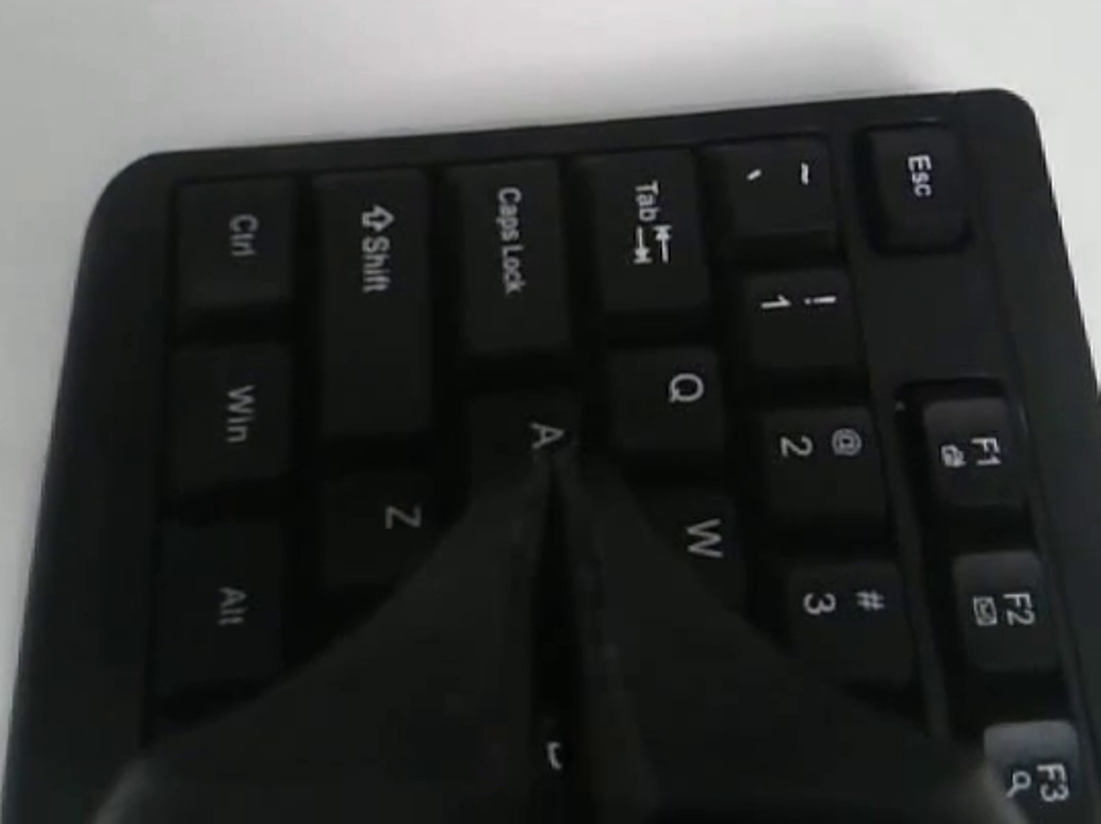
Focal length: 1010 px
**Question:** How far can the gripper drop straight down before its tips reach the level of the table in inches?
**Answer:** ~1in

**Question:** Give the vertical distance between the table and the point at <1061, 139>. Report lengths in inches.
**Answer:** ~0in

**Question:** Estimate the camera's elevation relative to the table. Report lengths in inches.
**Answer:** ~6in

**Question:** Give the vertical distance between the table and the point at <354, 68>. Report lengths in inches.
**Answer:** ~0in

